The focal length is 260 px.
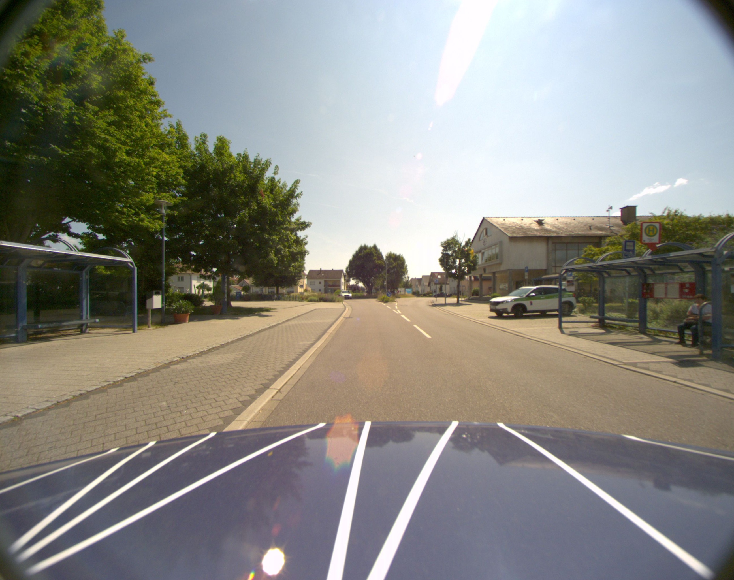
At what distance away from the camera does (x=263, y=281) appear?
4025cm

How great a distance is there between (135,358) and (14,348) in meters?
3.77

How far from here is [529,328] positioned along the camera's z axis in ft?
34.6

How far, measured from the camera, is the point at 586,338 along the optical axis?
8255 mm

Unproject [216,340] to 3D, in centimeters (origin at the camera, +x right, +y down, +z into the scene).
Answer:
(-469, 146, 796)

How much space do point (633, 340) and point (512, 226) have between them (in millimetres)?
26810

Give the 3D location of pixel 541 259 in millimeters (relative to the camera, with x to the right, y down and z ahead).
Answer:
(19348, -3713, 28745)

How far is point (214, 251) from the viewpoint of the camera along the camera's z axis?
13.3 meters

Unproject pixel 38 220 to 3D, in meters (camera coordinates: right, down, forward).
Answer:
(-10.15, -2.22, 7.94)

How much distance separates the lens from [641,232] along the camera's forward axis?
22.1 feet

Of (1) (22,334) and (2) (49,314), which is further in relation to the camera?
(2) (49,314)

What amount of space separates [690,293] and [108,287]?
24860 millimetres

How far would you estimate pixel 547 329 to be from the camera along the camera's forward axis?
33.0 feet

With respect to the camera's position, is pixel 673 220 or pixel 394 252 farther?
pixel 394 252

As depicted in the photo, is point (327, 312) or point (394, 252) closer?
point (327, 312)

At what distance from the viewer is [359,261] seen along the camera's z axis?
5000 cm

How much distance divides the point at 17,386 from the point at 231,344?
12.1 ft

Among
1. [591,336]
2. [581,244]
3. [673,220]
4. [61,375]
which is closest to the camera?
[61,375]

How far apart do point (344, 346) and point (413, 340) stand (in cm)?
221

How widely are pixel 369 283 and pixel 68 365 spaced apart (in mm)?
47153

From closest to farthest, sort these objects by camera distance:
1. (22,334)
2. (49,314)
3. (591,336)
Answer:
1. (22,334)
2. (591,336)
3. (49,314)

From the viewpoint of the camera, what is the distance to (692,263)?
6457 mm

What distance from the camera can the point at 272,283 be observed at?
125 ft
